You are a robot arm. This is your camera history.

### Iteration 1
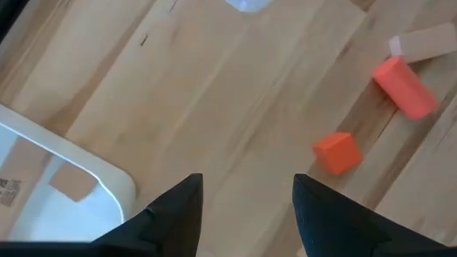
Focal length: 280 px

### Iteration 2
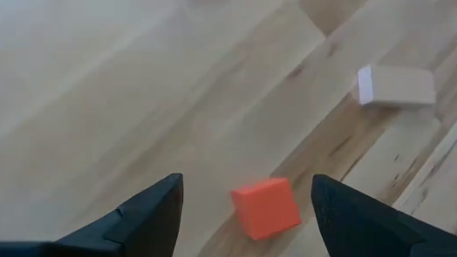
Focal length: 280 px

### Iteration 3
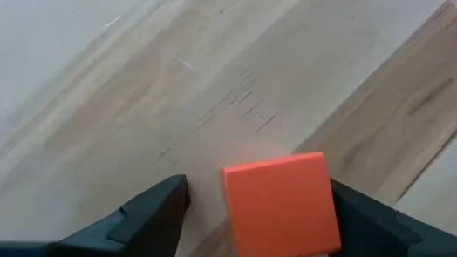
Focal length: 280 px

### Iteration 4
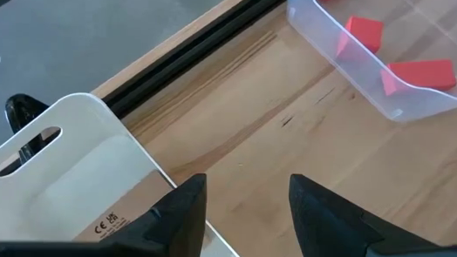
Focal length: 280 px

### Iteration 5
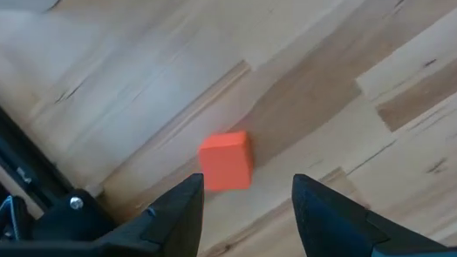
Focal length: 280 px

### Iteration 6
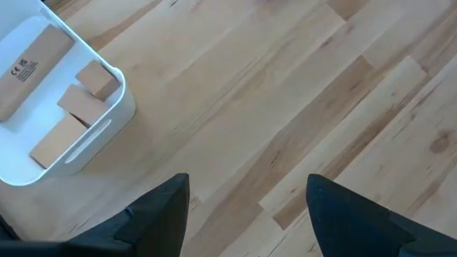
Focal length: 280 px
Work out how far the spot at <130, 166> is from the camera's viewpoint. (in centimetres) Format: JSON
{"value_cm": 32.4}
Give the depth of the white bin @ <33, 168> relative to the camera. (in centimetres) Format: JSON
{"value_cm": 29.0}
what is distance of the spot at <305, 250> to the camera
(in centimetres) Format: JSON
{"value_cm": 32.2}
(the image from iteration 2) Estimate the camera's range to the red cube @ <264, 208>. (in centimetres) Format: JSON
{"value_cm": 16.7}
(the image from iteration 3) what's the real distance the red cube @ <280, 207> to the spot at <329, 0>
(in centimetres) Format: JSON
{"value_cm": 9.1}
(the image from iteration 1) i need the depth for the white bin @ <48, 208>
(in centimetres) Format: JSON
{"value_cm": 27.2}
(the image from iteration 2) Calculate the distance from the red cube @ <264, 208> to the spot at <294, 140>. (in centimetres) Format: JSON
{"value_cm": 6.3}
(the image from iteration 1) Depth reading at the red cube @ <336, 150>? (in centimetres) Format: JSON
{"value_cm": 26.7}
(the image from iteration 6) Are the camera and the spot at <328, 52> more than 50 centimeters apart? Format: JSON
{"value": false}
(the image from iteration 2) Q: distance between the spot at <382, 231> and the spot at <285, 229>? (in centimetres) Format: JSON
{"value_cm": 10.5}
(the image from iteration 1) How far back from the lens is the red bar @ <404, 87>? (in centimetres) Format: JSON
{"value_cm": 27.4}
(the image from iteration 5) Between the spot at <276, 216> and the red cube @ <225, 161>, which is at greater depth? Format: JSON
{"value": "spot at <276, 216>"}
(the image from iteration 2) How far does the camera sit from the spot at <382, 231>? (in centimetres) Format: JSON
{"value_cm": 6.8}
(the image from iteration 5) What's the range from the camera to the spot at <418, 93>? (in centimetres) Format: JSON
{"value_cm": 18.1}
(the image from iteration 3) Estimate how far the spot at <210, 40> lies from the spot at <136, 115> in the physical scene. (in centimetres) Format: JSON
{"value_cm": 4.2}
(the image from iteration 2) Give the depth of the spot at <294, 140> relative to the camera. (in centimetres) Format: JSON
{"value_cm": 20.8}
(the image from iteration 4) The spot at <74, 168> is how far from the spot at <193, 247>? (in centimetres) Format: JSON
{"value_cm": 23.8}
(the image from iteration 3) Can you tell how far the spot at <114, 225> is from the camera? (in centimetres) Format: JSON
{"value_cm": 6.5}
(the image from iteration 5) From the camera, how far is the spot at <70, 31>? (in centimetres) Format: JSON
{"value_cm": 20.1}
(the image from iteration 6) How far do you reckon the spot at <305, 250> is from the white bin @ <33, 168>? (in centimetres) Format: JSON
{"value_cm": 31.1}
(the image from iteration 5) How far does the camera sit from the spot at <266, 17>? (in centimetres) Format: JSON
{"value_cm": 18.2}
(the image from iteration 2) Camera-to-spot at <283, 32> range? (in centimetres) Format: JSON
{"value_cm": 22.3}
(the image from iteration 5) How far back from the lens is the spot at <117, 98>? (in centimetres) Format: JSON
{"value_cm": 20.8}
